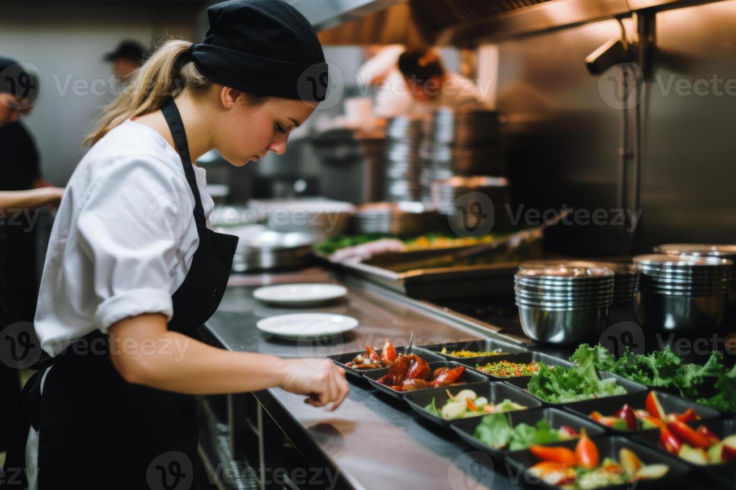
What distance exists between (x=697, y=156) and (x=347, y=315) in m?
1.24

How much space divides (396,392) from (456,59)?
101 inches

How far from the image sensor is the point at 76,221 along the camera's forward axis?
47.6 inches

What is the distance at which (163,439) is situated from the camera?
1451 mm

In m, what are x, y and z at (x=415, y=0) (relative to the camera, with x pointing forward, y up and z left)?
(2.72, 0.94, -0.18)

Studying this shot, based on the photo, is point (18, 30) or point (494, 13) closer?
point (494, 13)

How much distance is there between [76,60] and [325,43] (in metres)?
3.90

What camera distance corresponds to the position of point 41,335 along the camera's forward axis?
52.5 inches

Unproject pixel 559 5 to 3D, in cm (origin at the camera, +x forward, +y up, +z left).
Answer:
(266, 90, -72)

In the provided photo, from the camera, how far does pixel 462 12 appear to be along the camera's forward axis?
2.78 m

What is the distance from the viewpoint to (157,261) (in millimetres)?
1135

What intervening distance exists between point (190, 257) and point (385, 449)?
19.7 inches

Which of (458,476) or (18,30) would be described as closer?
(458,476)

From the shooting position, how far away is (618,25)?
2.55 meters

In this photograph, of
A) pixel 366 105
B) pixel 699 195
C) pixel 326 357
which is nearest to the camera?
pixel 326 357

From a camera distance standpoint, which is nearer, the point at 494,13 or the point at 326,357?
the point at 326,357

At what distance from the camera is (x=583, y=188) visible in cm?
287

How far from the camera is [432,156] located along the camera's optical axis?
137 inches

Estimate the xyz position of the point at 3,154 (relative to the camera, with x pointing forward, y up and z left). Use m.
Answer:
(4.74, 0.61, 2.44)

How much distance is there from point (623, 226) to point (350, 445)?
1.71 metres

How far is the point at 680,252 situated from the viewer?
209 centimetres

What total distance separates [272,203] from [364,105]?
2.81ft

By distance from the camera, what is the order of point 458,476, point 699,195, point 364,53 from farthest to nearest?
point 364,53, point 699,195, point 458,476
